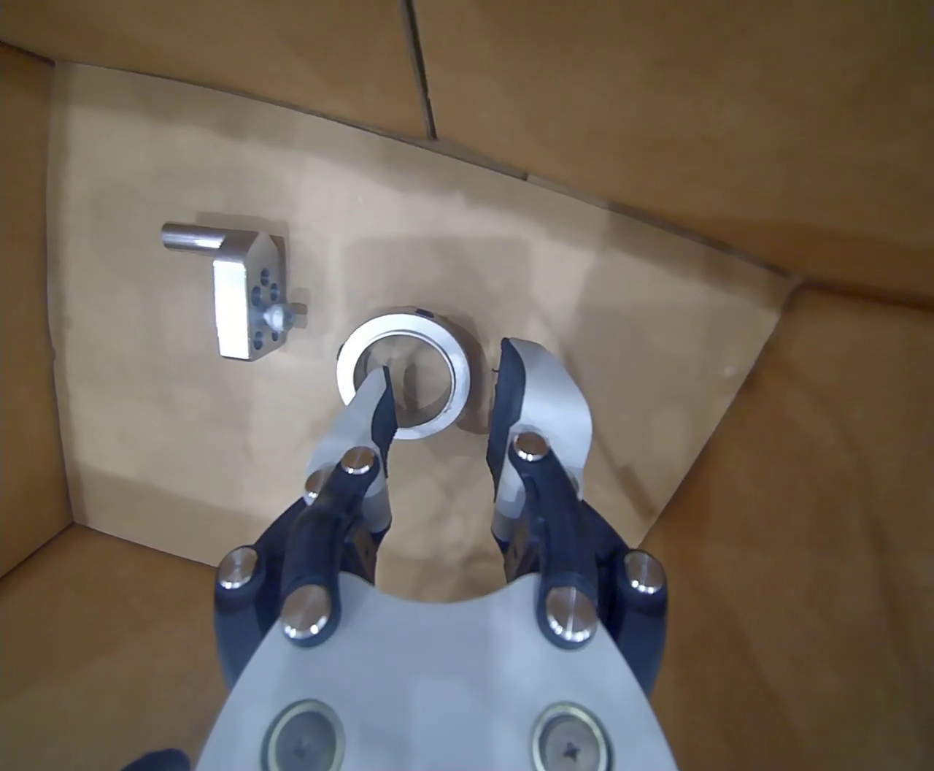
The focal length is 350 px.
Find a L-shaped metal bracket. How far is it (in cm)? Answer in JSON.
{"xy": [244, 292], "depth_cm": 10.7}
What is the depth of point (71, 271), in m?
0.132
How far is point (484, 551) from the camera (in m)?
0.172
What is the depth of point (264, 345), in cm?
12.3
